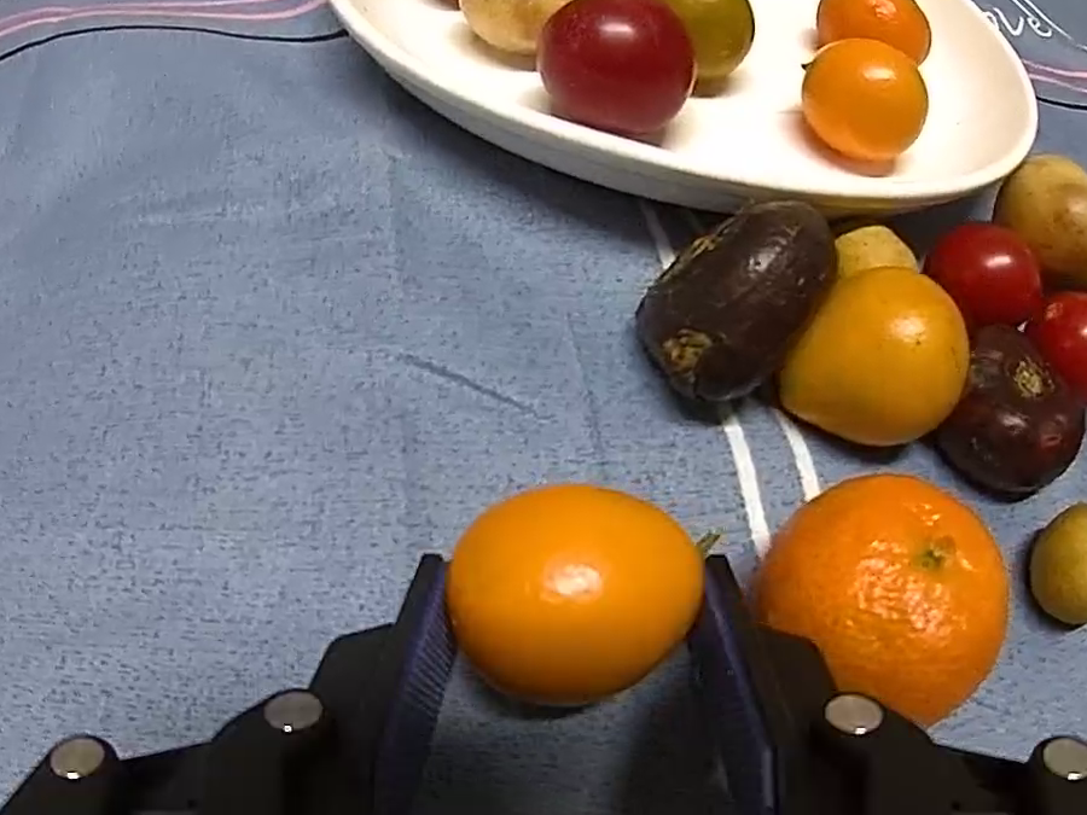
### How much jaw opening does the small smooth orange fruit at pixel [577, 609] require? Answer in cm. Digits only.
3.7

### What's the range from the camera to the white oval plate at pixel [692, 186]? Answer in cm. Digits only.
16.2

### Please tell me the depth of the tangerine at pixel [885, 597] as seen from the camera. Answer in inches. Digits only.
4.0

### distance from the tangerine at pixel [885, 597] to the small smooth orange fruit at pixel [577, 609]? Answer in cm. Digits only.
4.6

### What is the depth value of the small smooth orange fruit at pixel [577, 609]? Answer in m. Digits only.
0.098

